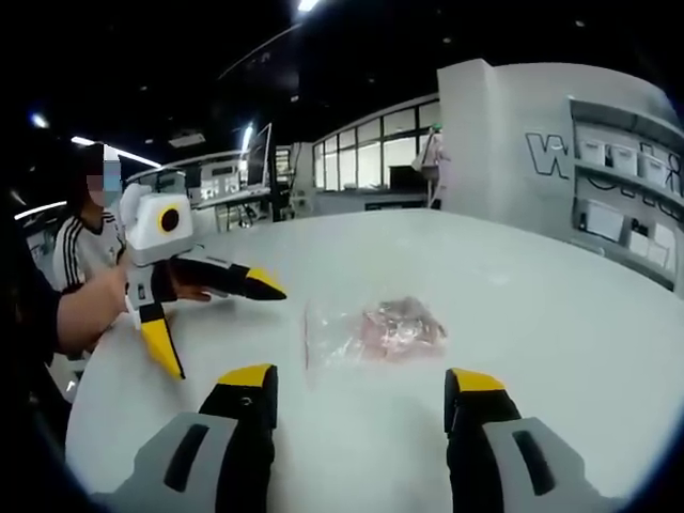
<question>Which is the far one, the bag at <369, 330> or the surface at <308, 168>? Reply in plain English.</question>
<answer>Of the bag at <369, 330> and the surface at <308, 168>, the one sitting further away is the surface at <308, 168>.</answer>
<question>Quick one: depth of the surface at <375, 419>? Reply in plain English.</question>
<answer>From where the picture was taken, the surface at <375, 419> is about 5.0 inches away.</answer>
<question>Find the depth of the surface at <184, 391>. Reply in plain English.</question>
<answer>In camera coordinates, the surface at <184, 391> has a depth of 5.1 inches.</answer>
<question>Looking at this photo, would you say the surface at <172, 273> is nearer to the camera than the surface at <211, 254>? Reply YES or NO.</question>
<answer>YES.</answer>
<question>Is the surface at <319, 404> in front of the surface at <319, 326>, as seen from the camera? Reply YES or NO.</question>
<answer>YES.</answer>
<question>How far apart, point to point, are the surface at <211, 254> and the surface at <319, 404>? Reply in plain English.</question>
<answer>Taking depth into account, the surface at <211, 254> and the surface at <319, 404> are 20.5 inches apart.</answer>
